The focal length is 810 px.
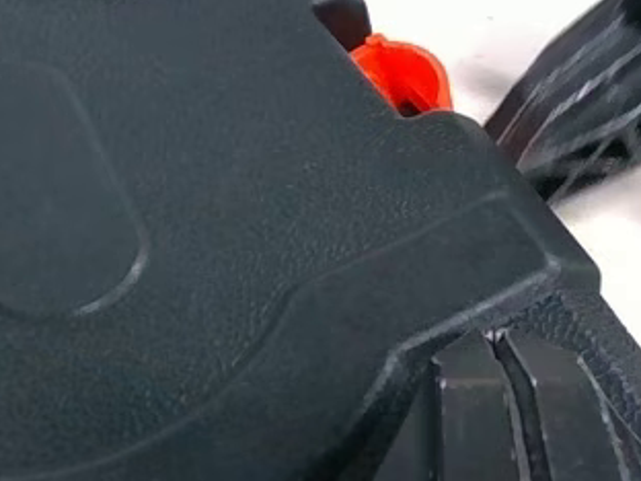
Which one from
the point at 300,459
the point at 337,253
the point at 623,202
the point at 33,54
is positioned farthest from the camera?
the point at 623,202

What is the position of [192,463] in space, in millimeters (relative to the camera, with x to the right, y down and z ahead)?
(-15, 26, 95)

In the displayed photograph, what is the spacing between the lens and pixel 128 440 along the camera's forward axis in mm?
99

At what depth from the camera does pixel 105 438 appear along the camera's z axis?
10.0 centimetres

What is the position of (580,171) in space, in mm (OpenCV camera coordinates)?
(52, -14, 161)

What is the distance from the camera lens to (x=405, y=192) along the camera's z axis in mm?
118

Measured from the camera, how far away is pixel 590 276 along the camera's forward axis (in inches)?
4.20

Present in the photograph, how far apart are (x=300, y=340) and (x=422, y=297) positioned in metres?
0.02

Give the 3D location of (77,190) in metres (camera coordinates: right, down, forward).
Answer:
(-0.036, -0.007, 0.127)

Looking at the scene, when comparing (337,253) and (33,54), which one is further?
(33,54)

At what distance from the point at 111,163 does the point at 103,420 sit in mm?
44

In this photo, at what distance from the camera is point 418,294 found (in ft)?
0.35

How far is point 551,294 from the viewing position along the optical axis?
10.5 centimetres

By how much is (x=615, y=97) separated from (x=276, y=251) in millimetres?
78

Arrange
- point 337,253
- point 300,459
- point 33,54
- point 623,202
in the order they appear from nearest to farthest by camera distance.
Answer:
point 300,459
point 337,253
point 33,54
point 623,202

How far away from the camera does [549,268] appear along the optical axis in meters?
0.11

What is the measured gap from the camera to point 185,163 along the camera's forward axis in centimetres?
12.7

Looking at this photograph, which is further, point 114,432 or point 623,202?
point 623,202

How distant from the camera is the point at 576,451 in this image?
2.65 inches

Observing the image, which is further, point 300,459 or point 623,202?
point 623,202

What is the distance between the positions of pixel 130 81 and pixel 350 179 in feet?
0.14

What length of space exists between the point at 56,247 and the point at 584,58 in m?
0.10

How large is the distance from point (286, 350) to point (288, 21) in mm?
66
